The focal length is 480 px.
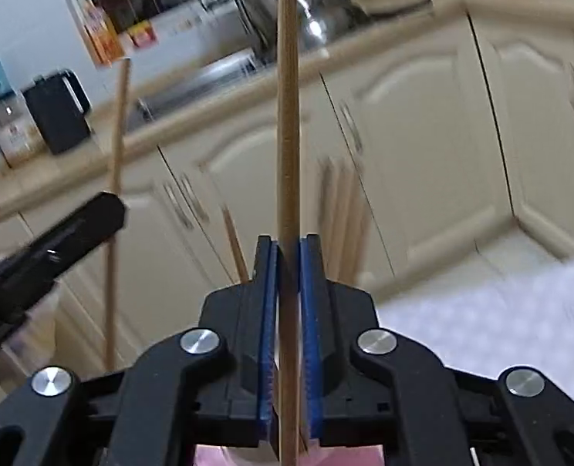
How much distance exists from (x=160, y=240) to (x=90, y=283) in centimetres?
24.8

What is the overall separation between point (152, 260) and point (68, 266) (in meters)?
1.11

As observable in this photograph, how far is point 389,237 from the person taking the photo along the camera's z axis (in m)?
1.35

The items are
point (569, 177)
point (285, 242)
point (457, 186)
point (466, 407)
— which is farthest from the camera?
point (457, 186)

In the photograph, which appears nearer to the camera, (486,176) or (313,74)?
(313,74)

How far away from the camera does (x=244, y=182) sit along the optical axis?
118.1 cm

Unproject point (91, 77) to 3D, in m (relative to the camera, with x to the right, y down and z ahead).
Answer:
(-0.692, -0.521, 1.507)

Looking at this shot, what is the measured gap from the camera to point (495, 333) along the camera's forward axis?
0.38 metres

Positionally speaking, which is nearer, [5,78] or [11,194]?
[11,194]

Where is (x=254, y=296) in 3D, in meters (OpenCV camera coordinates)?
(-0.007, 0.014, 0.102)

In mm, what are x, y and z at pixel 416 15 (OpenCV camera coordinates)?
(325, -530, 1061)

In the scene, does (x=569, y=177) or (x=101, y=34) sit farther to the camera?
(x=101, y=34)

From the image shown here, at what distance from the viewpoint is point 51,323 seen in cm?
119.7

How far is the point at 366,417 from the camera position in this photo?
0.241 feet

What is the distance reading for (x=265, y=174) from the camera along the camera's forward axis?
118.3cm

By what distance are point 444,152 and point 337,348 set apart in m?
1.27

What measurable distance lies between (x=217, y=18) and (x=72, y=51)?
52.8 cm

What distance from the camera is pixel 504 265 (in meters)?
1.37

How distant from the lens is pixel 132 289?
127.9 centimetres

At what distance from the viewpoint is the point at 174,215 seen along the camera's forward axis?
1190 mm

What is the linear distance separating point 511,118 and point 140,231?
1.02m

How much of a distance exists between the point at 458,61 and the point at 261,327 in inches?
48.34

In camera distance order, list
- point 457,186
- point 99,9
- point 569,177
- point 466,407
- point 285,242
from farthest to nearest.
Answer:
point 99,9, point 457,186, point 569,177, point 285,242, point 466,407
